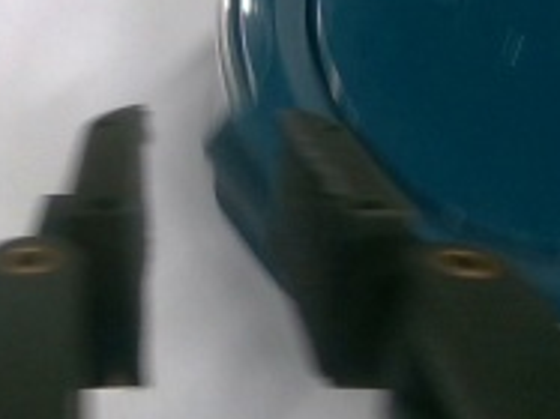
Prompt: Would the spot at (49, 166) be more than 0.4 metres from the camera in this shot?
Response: Nope.

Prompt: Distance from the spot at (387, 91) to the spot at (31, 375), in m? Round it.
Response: Around 0.12 metres.

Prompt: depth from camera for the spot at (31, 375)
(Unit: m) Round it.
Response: Around 0.06 metres.

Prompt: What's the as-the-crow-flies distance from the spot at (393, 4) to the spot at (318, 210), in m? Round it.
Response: Around 0.09 metres.

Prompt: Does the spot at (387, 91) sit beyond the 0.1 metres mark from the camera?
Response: Yep.

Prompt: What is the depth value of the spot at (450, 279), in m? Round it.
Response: Around 0.08 metres.

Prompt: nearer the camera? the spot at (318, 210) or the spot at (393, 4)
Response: The spot at (318, 210).

